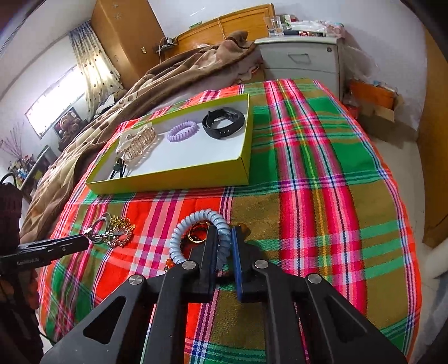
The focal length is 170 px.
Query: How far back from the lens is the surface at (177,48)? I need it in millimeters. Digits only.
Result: 1425
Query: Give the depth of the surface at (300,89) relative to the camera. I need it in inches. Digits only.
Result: 10.6
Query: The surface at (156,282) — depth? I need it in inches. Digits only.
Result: 2.7
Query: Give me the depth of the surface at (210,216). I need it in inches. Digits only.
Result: 5.4
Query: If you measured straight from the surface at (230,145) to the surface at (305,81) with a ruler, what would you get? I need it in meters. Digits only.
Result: 0.253
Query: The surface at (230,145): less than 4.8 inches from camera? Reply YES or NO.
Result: NO
